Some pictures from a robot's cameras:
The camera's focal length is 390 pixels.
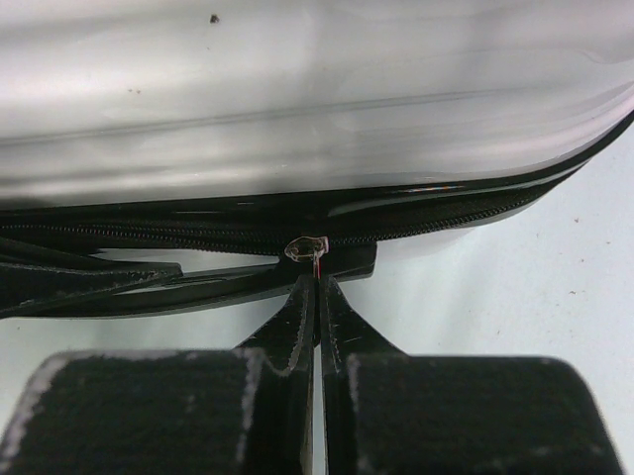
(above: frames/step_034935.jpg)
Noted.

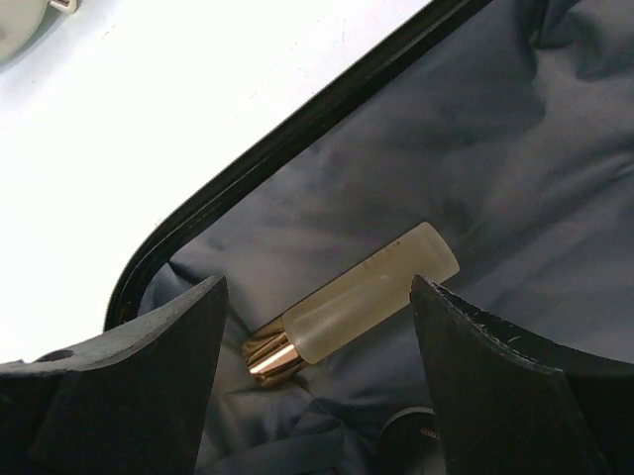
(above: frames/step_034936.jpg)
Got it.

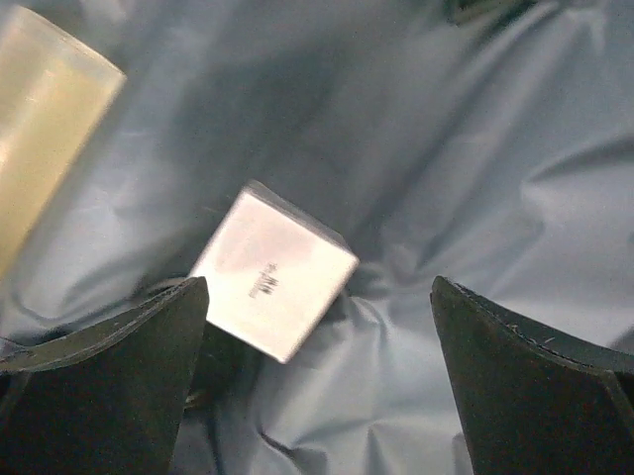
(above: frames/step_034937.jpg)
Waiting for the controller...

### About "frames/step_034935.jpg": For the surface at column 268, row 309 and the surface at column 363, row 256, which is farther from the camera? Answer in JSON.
{"value": "surface at column 268, row 309"}

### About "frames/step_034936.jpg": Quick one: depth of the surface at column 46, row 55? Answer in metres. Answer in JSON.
{"value_m": 0.447}

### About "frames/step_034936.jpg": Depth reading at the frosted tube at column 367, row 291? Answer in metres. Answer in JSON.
{"value_m": 0.273}

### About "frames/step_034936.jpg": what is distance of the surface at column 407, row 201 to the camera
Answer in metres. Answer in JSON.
{"value_m": 0.285}

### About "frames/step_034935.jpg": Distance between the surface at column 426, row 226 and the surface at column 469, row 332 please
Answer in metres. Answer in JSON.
{"value_m": 0.130}

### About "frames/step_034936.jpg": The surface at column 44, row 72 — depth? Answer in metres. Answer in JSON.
{"value_m": 0.444}

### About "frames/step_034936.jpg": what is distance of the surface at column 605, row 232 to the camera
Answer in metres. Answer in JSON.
{"value_m": 0.256}

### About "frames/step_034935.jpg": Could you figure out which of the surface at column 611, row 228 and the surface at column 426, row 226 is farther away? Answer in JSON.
{"value": "surface at column 611, row 228"}

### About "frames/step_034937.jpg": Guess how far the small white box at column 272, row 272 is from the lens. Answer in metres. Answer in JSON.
{"value_m": 0.162}

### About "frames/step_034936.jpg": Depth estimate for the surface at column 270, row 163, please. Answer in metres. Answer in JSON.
{"value_m": 0.229}

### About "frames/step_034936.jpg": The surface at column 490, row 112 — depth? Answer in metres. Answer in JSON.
{"value_m": 0.279}

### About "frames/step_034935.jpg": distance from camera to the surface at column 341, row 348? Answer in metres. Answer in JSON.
{"value_m": 0.080}

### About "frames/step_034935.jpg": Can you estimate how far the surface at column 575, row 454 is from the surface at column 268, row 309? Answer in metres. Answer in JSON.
{"value_m": 0.238}

